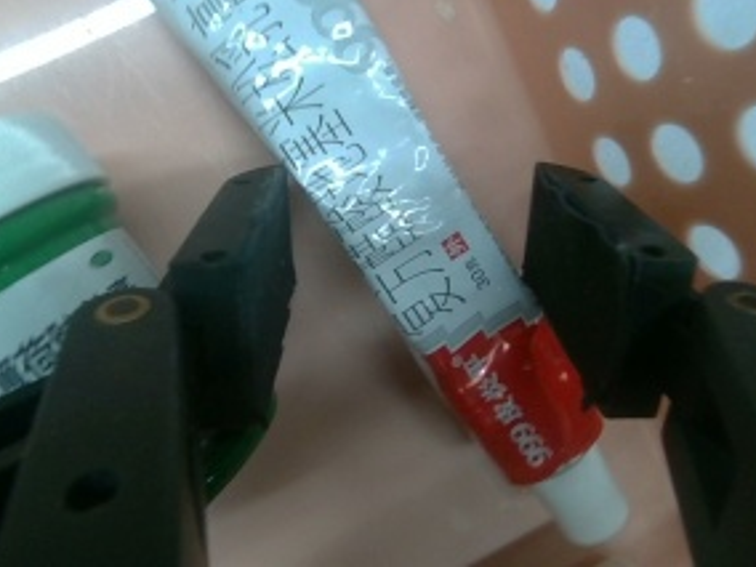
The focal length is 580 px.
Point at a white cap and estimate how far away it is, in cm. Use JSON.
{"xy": [578, 493], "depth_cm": 9.9}
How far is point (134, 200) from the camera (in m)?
0.10
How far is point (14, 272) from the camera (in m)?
0.07
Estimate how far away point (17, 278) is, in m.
0.07
